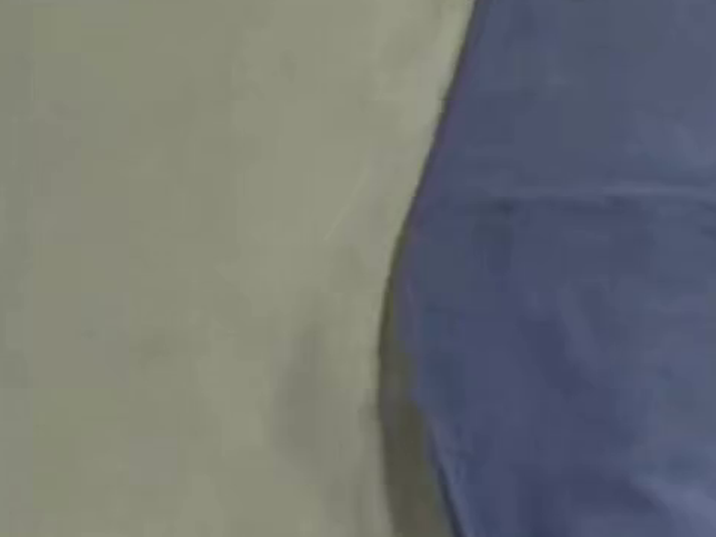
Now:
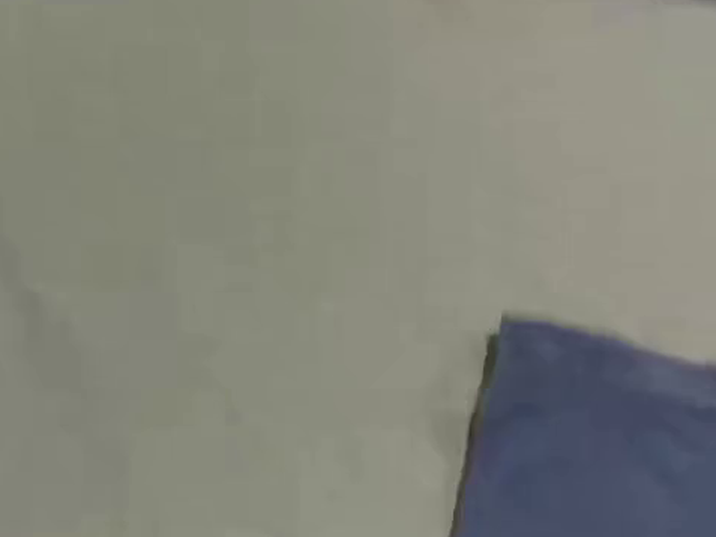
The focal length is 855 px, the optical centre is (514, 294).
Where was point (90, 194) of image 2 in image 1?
out of view
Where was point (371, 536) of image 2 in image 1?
out of view
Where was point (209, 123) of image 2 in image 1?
out of view
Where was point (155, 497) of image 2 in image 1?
out of view
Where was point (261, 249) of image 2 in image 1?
out of view
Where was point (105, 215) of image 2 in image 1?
out of view
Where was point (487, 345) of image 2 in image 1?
out of view
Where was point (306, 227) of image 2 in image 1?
out of view
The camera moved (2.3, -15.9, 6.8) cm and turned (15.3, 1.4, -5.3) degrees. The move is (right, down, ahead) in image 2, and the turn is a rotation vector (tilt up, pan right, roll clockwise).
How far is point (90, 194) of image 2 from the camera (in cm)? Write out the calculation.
In image 1: out of view, so can't triangulate
Depth by eye ≈ 41.4 cm
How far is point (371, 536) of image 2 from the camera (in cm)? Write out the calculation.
In image 1: out of view, so can't triangulate
Depth by eye ≈ 27.3 cm
